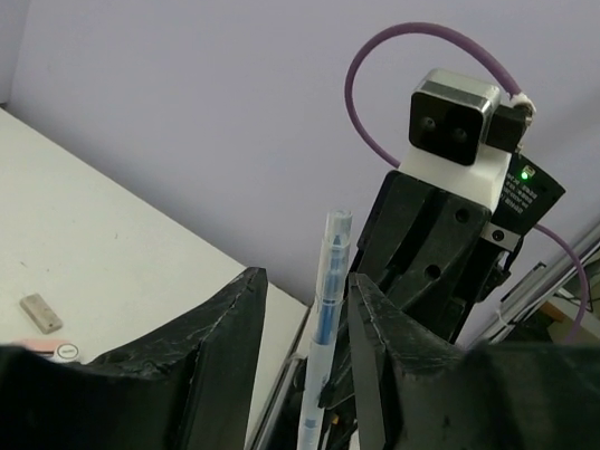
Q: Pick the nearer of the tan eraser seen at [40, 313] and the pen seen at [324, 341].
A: the pen
